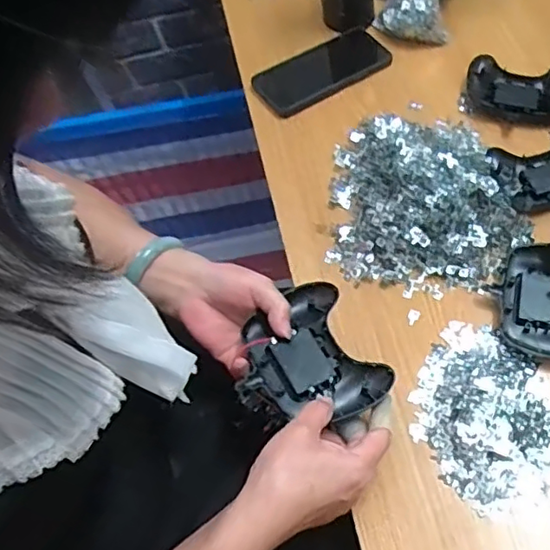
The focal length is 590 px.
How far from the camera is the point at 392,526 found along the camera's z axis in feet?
1.53

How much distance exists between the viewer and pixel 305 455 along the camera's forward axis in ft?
1.33

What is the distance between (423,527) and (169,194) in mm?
1377

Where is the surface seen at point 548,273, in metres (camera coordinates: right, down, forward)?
(0.270, -0.002, 0.544)

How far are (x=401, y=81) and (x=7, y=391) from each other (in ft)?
1.95

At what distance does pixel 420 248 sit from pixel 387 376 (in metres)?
0.16

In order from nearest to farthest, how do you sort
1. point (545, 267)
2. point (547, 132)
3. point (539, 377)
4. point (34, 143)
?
1. point (539, 377)
2. point (545, 267)
3. point (547, 132)
4. point (34, 143)

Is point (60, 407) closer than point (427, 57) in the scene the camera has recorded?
Yes

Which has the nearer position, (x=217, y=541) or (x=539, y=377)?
(x=217, y=541)

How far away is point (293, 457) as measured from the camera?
1.327ft

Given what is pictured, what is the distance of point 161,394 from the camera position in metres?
0.43

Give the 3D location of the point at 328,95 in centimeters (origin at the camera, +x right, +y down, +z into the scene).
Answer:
(7.4, -22.5, 77.2)

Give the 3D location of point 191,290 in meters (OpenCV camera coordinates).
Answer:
(-0.065, 0.015, 0.543)

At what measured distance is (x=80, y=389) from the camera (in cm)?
37.5

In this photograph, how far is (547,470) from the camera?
0.45 metres

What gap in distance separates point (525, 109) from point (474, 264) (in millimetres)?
231

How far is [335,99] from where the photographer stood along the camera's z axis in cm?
75.8

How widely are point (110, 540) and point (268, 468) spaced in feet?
0.50

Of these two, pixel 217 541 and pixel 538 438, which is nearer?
pixel 217 541

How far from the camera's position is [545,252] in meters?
0.55

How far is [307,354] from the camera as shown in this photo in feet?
1.63

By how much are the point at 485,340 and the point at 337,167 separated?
27.5 centimetres

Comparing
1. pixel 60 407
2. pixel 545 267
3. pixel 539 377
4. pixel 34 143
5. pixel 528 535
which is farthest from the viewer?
pixel 34 143
